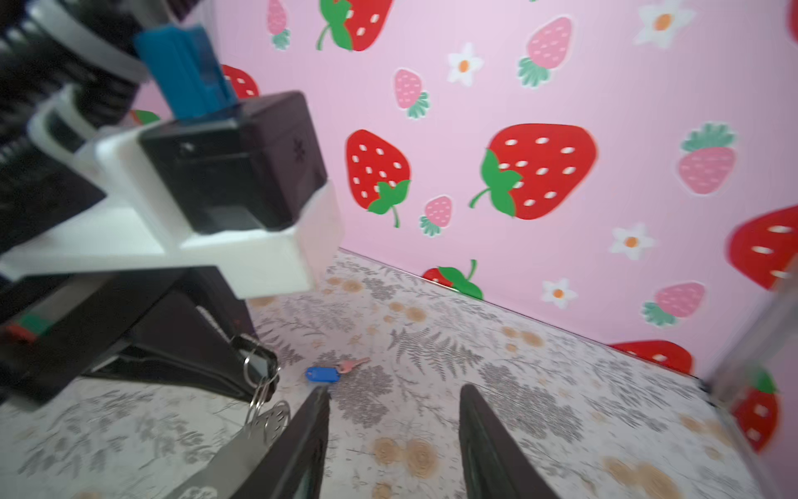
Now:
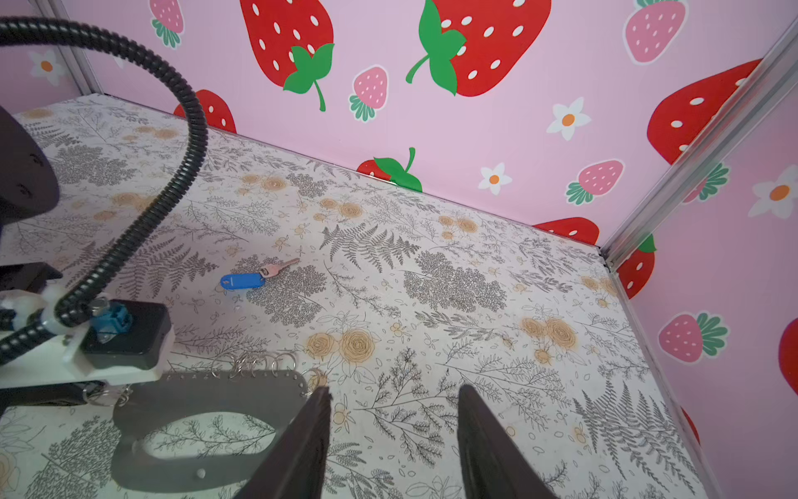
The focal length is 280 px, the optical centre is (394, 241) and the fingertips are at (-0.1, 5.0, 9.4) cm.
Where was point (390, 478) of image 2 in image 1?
out of view
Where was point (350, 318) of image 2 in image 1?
[414, 426]
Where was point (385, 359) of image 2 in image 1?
[449, 480]
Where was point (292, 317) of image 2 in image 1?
[361, 417]
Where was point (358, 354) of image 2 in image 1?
[421, 468]
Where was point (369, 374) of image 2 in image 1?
[432, 494]
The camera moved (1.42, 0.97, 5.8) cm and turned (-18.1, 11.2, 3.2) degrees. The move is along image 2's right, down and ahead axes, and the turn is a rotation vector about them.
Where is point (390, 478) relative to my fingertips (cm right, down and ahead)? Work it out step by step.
Match in image 1: out of view, so can't triangulate
Depth by eye ≈ 24.3 cm
Right of the camera ≈ -0.3 cm
Down from the camera ≈ 19.2 cm
From the fingertips = (right, down, depth) − fingertips = (-0.3, 19.2, 24.3) − (-0.1, 5.0, 9.4) = (-0.2, 14.2, 14.9) cm
Is that point where the fingertips would close? no
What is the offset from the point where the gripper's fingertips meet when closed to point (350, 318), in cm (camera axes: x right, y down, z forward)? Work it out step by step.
Match in image 1: (414, 426)
Lens distortion: small
With the camera's turn undone = (414, 426) rotated by (18.1, -11.2, -3.2) degrees = (366, 318)
Parallax in x = 366 − 350 = 16 px
Pixels from centre = 366 − 394 = -28 px
Depth = (focal length × move right − pixels from centre × move ahead) ÷ parallax = (280 × 1.42 − (-28) × 5.8) ÷ 16 = (397.6 − (-162.4)) ÷ 16 = 560 ÷ 16 = 35.0 cm
Right of the camera ≈ -5.5 cm
Down from the camera ≈ 9.0 cm
From the fingertips = (right, down, depth) − fingertips = (-5.5, 9.0, 35.0) − (-0.1, 5.0, 9.4) = (-5.4, 4.0, 25.6) cm
Is that point where the fingertips would close? no
